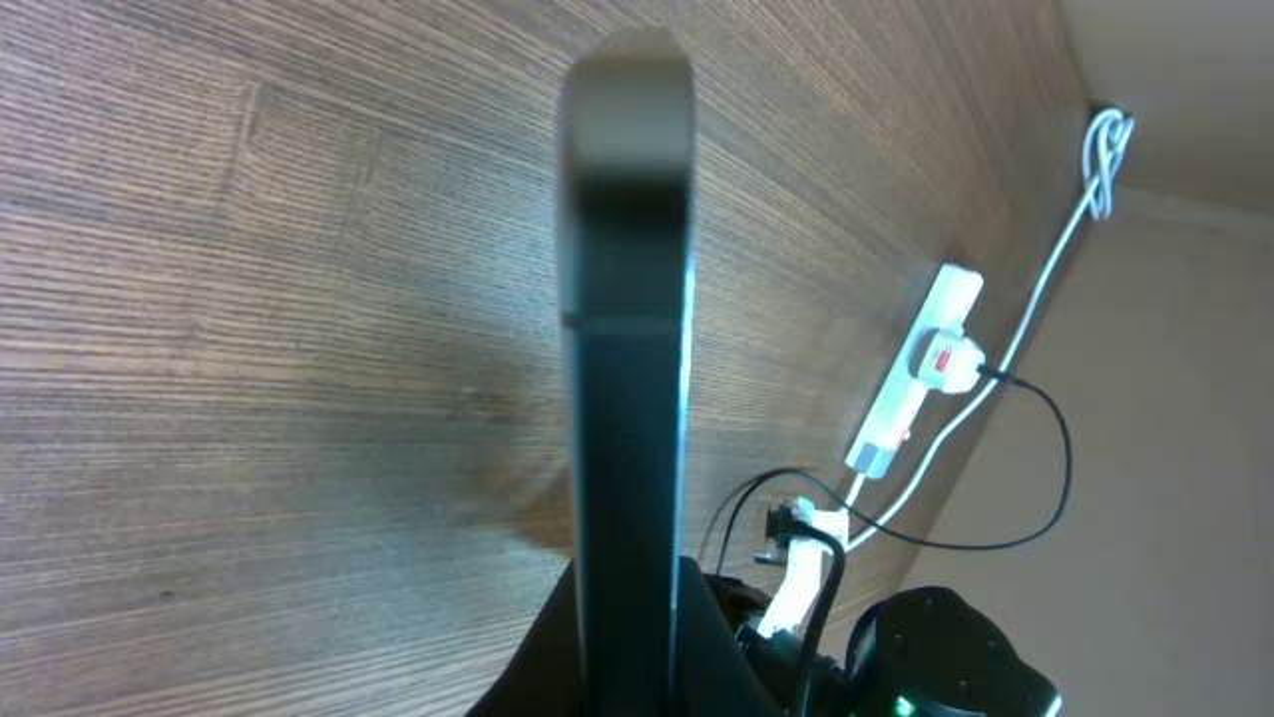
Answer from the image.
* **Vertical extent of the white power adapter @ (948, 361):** 5.8 centimeters
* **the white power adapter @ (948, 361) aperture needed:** 5.6 centimeters
